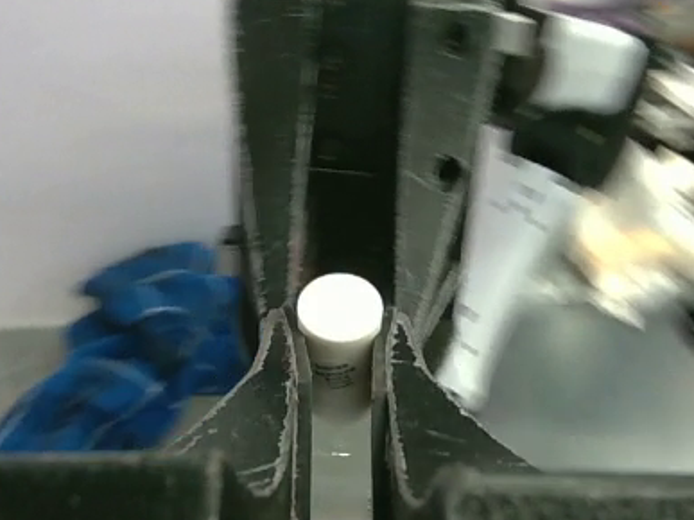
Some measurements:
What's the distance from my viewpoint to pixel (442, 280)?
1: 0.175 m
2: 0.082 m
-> 1
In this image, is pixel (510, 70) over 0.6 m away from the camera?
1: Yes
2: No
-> 2
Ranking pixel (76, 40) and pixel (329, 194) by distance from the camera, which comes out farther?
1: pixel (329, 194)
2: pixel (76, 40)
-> 2
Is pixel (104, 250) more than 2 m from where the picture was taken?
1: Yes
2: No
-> 2
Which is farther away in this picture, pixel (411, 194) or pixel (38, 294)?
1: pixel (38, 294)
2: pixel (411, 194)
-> 1
